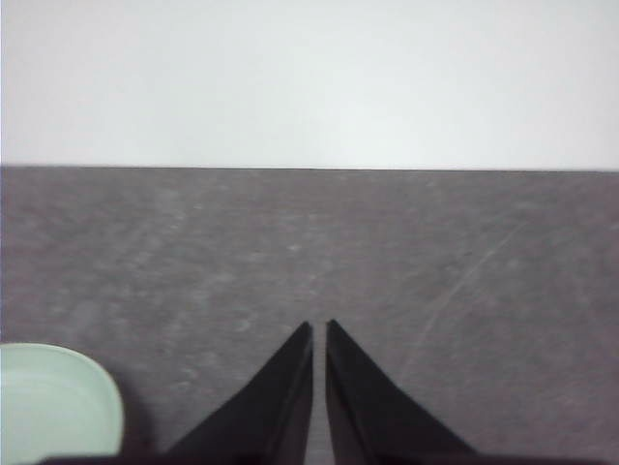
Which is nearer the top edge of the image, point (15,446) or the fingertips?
the fingertips

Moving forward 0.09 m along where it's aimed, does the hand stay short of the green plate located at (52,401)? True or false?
true

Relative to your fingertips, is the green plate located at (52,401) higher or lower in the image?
lower

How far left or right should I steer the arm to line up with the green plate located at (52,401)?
left: 170 mm

